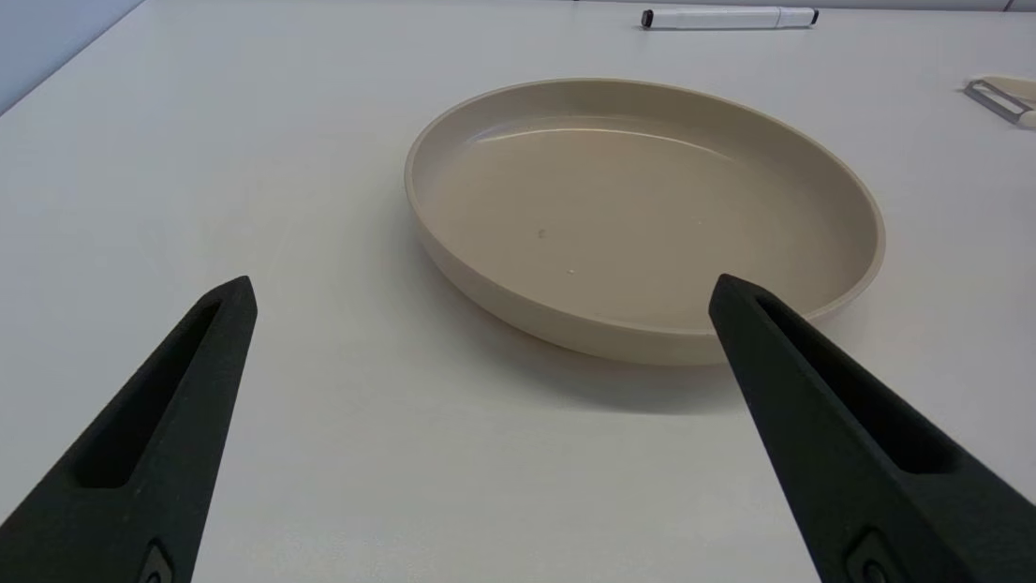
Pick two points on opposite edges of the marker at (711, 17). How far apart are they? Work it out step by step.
True size ~ 15.4 cm
Edges: (642, 18), (817, 17)
Size in the image = sqrt((817 - 642)**2 + (18 - 17)**2) = 175 px
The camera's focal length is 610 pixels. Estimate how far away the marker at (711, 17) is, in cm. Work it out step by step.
Depth = focal length * true size / size in the image = 610 * 15.4 / 175 = 53.7 cm
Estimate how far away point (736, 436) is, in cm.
21.1
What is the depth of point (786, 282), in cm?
26.4
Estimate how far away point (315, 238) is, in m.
0.294
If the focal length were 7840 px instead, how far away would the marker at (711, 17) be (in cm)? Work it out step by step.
Depth = focal length * true size / size in the image = 7840 * 15.4 / 175 = 689.9 cm
